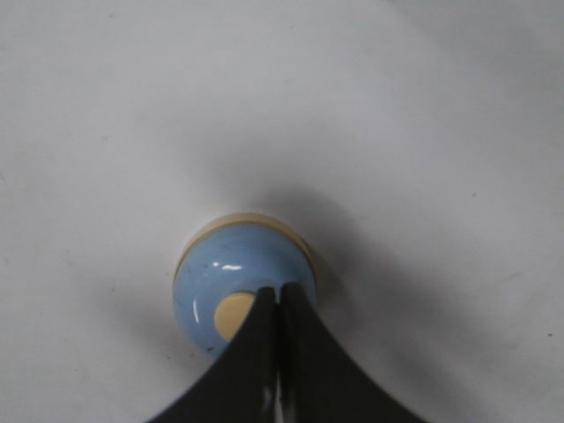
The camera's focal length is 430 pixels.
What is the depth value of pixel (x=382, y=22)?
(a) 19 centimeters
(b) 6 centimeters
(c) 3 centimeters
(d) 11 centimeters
(a) 19 centimeters
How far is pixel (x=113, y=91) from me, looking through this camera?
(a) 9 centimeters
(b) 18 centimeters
(b) 18 centimeters
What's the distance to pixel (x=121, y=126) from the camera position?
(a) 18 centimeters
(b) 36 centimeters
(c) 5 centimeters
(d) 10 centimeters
(a) 18 centimeters
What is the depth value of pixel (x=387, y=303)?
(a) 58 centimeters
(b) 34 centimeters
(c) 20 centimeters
(c) 20 centimeters
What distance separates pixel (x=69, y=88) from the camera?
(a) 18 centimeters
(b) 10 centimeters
(a) 18 centimeters
